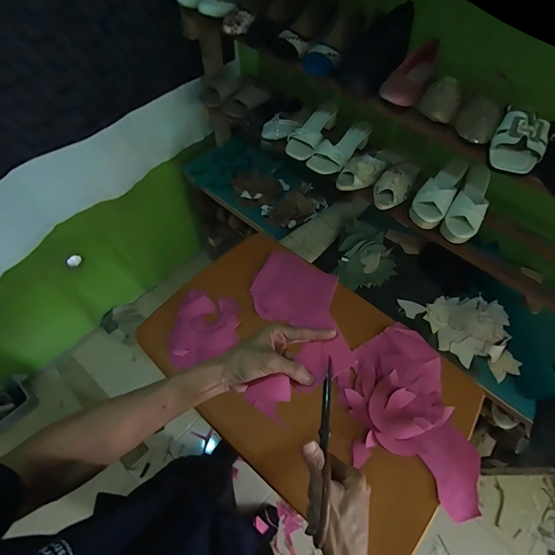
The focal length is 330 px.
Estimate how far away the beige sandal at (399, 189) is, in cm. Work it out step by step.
Edge pixels: (406, 162), (382, 210)
Actual size ~ 14.6 cm
Size in the image = sqrt((406 - 382)**2 + (210 - 162)**2) = 54 px
Distance from the camera = focal length * actual size / size in the image = 330 * 14.6 / 54 = 89.2 cm
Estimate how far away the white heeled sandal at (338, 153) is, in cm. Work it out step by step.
Edge pixels: (364, 122), (315, 172)
Actual size ~ 20.0 cm
Size in the image = sqrt((364 - 315)**2 + (172 - 122)**2) = 70 px
Distance from the camera = focal length * actual size / size in the image = 330 * 20.0 / 70 = 94.3 cm
